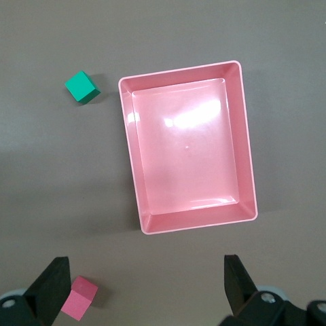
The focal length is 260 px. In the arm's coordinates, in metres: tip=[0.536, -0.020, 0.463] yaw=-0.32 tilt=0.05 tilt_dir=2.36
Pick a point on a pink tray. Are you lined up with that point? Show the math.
Pink tray: pixel (249, 169)
Going straight down, the gripper lands at: (166, 171)
Offset right in the image: about 0.168 m
Offset up in the image: about 0.014 m
Image right, in the arm's axes = (cos(yaw), sin(yaw)) = (cos(-0.32), sin(-0.32)) = (0.949, -0.315)
Image up, in the arm's axes = (-sin(yaw), cos(yaw)) = (0.315, 0.949)
Move = offset right * image right + offset up * image up = 0.168 * (0.949, -0.315) + 0.014 * (0.315, 0.949) = (0.164, -0.040) m
New position = tip + move = (0.536, -0.020) + (0.164, -0.040) = (0.700, -0.060) m
Length of the move = sqrt(0.164^2 + (-0.040)^2) = 0.169 m
Lined up (within 0.02 m)? 0.169 >= 0.02, so no
